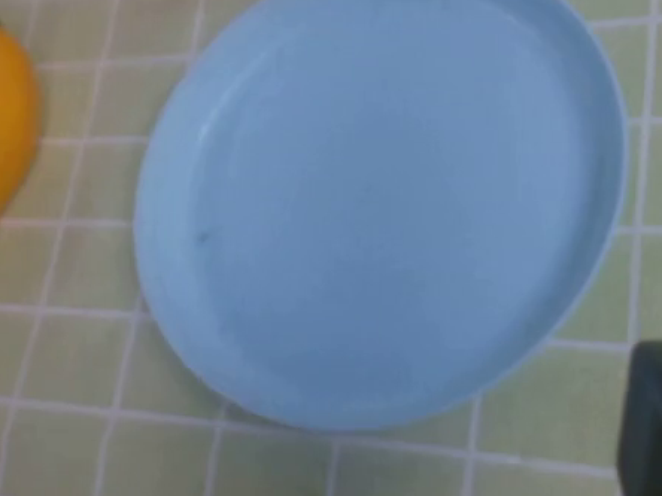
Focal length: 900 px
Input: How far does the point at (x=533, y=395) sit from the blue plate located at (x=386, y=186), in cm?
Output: 9.8 cm.
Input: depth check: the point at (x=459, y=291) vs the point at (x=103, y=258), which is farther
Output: The point at (x=103, y=258).
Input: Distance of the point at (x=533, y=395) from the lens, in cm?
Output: 30.4 cm.
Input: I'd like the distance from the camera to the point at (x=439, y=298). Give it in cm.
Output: 32.6 cm.
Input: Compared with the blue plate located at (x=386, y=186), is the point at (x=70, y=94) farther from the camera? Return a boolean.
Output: True
